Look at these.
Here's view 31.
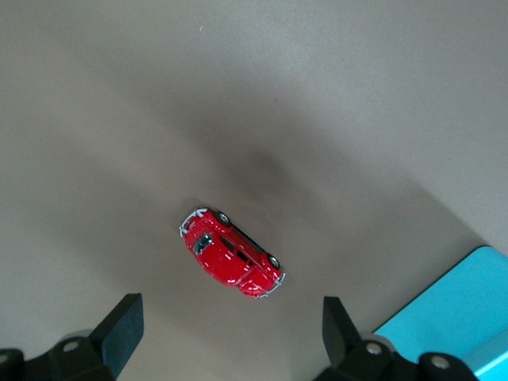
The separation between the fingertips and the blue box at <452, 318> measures 8.9 inches.
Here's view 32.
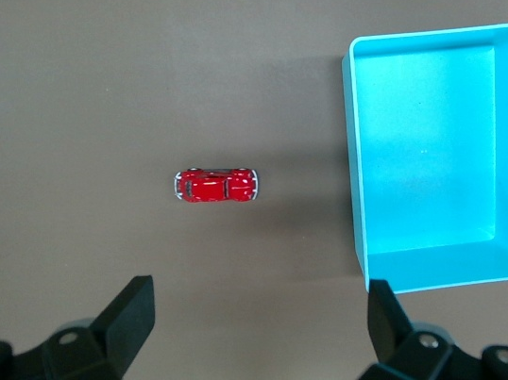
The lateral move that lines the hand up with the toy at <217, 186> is 3.2 inches left.
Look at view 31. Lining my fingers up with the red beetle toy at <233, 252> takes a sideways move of 0.4 inches left.
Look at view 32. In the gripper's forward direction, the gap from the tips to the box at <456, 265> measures 12.8 inches.
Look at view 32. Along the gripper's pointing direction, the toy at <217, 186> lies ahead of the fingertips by 13.0 inches.
